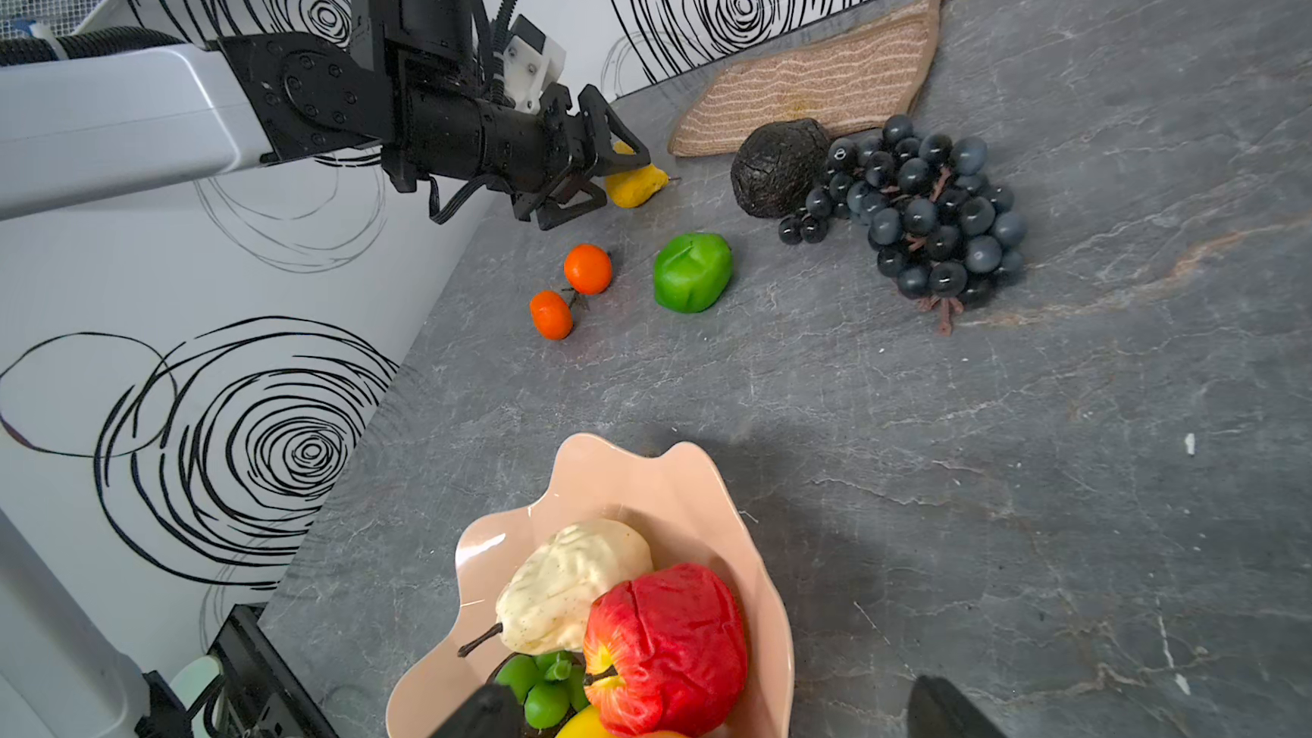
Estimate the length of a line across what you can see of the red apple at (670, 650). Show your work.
Real span ≈ 7.1 cm
Opposite edges: (585, 655), (746, 647)
Span in the image = √((746 - 585)² + (655 - 647)²) = 161 px
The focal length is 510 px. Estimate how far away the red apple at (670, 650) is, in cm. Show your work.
Depth = focal length · real span / span in the image = 510 · 7.1 / 161 = 22.5 cm
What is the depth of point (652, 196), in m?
0.521
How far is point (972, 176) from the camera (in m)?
0.284
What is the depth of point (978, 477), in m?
0.249
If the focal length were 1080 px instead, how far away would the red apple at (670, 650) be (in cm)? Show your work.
Depth = focal length · real span / span in the image = 1080 · 7.1 / 161 = 47.6 cm
